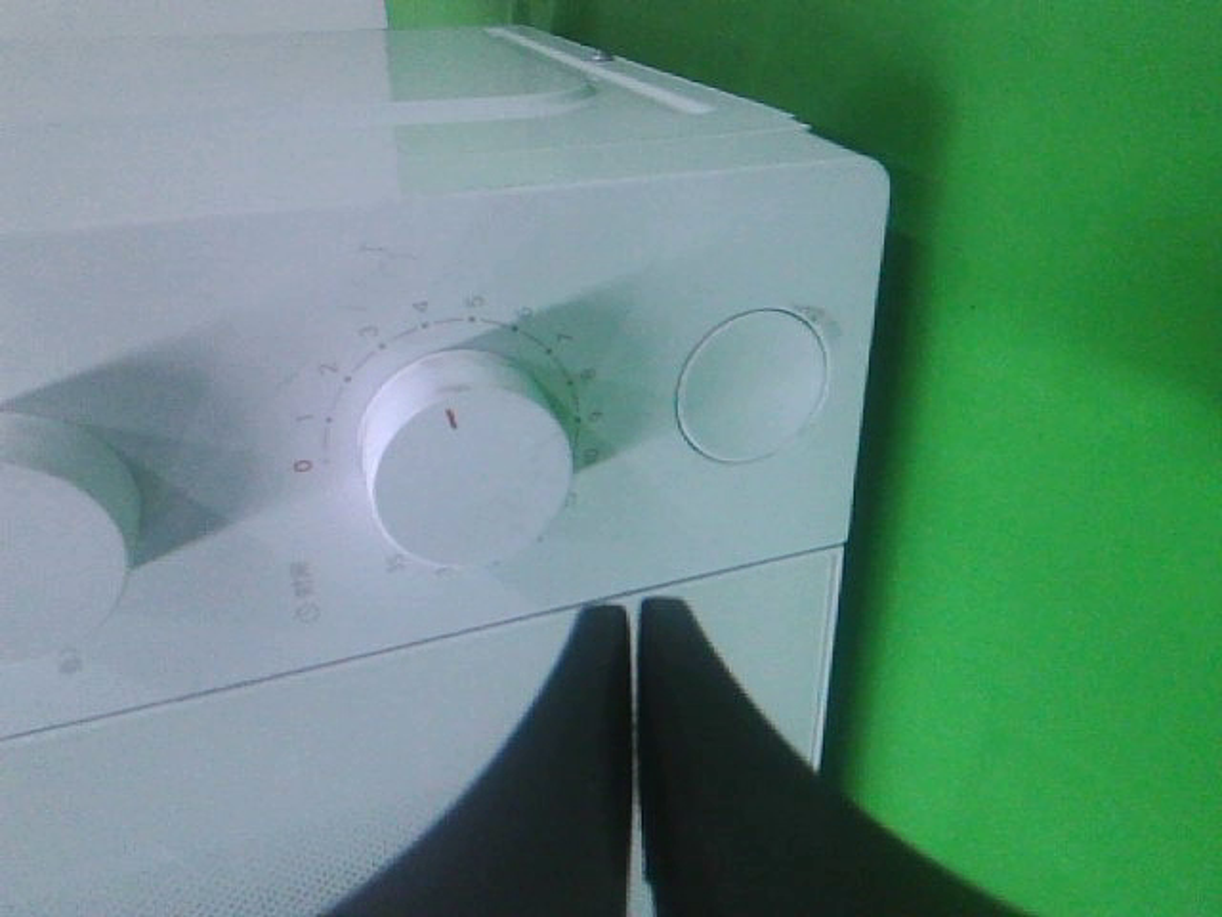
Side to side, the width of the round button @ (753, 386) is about 0.034 m.
